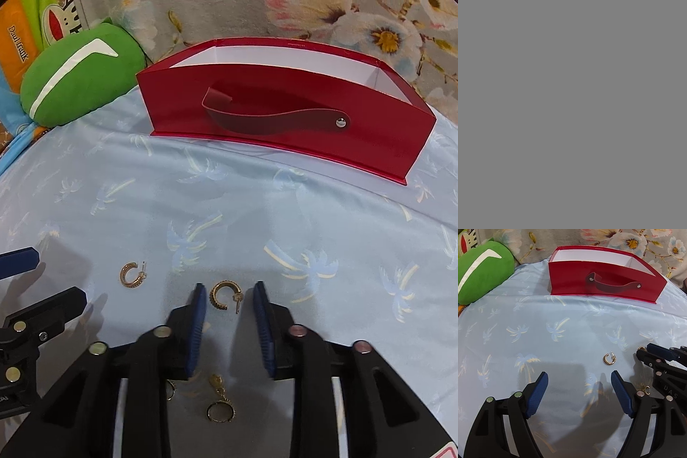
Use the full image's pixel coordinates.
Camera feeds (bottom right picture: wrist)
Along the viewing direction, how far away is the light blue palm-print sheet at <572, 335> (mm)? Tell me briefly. Maybe 179 mm.
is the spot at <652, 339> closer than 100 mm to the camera No.
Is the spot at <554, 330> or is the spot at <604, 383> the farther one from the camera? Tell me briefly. The spot at <554, 330> is the more distant one.
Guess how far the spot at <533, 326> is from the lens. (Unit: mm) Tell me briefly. The spot at <533, 326> sits about 190 mm away.
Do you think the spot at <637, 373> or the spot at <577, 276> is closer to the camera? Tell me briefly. That's the spot at <637, 373>.
